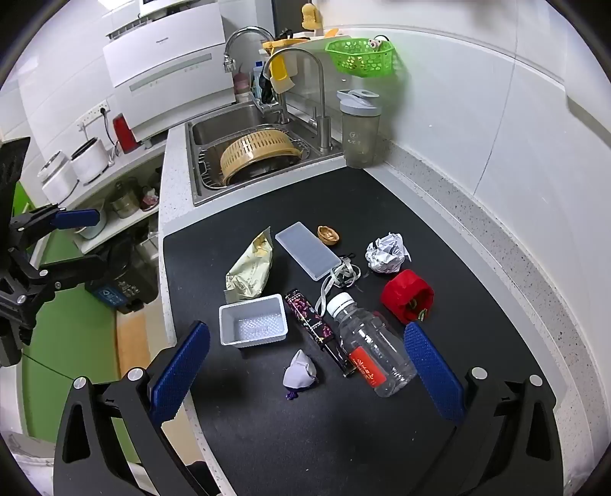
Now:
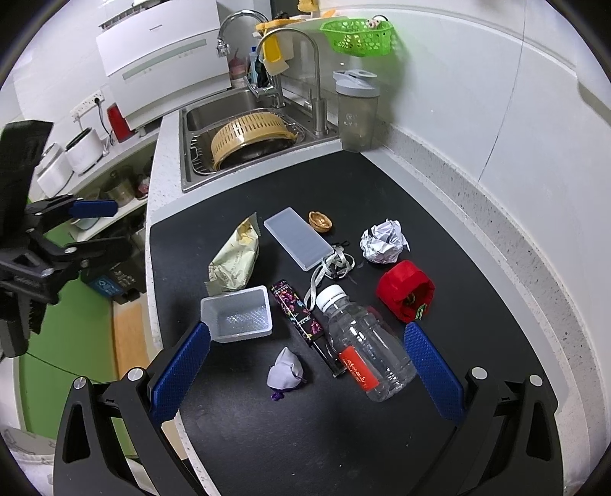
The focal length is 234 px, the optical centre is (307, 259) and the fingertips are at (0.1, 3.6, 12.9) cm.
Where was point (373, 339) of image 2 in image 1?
[380, 341]
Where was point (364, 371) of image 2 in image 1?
[372, 369]
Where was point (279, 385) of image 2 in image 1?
[294, 385]
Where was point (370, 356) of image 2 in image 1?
[377, 355]
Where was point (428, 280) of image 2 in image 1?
[428, 287]
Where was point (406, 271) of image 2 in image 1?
[407, 279]
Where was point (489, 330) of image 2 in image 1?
[486, 332]
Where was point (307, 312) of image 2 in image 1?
[318, 317]
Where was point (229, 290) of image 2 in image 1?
[246, 298]
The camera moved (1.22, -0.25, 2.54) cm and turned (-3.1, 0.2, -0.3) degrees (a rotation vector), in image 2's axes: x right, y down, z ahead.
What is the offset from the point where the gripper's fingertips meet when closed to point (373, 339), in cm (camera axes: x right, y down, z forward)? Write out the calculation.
In image 1: (380, 341)
Lens distortion: too large to triangulate
Depth by eye ≈ 19.4 cm
Right of the camera ≈ 5.9 cm
Down from the camera ≈ 7.2 cm
Offset = (right, down, depth) − fingertips = (5.9, 7.2, 19.4) − (0.1, 3.6, 12.9) = (5.8, 3.6, 6.5) cm
If I closed now, would that point be between the fingertips? no
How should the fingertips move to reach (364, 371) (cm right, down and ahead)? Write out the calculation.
In image 1: (372, 369)
Lens distortion: too large to triangulate
Depth by eye ≈ 18.5 cm
Right of the camera ≈ 5.0 cm
Down from the camera ≈ 9.9 cm
Offset = (right, down, depth) − fingertips = (5.0, 9.9, 18.5) − (0.1, 3.6, 12.9) = (4.9, 6.3, 5.6) cm
If I closed now, would that point be between the fingertips? no
